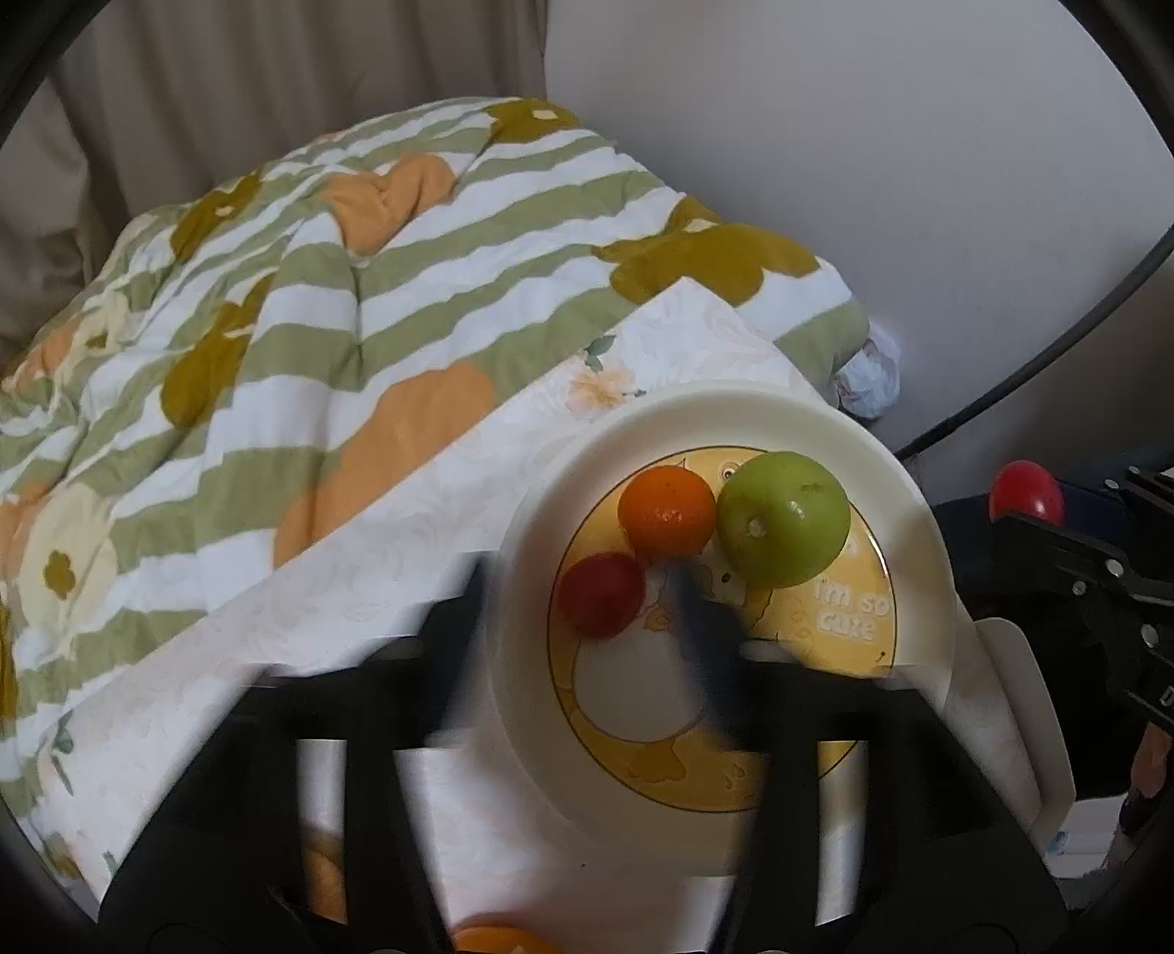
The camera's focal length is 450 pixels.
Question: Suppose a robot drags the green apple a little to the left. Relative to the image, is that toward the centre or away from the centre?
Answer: toward the centre

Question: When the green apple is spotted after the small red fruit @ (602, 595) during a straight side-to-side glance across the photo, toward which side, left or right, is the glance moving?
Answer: right

